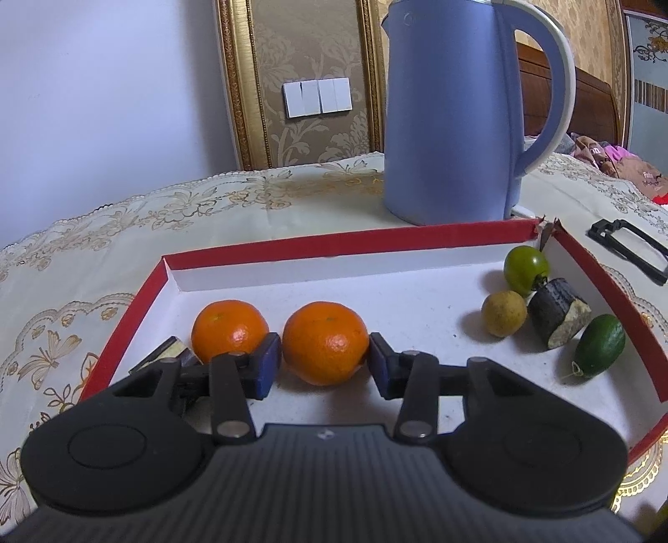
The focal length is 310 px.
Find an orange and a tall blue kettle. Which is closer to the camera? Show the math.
Orange: at (325, 338), depth ≈ 12.6 cm
Tall blue kettle: at (458, 161), depth ≈ 24.5 cm
Depths: 12.6 < 24.5
Closer: orange
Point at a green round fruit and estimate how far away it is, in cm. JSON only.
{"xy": [525, 265], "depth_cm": 17.8}
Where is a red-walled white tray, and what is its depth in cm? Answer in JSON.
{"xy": [418, 287], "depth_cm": 21.2}
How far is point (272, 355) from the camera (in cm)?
12.6
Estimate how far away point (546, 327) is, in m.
0.145
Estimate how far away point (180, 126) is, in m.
0.693
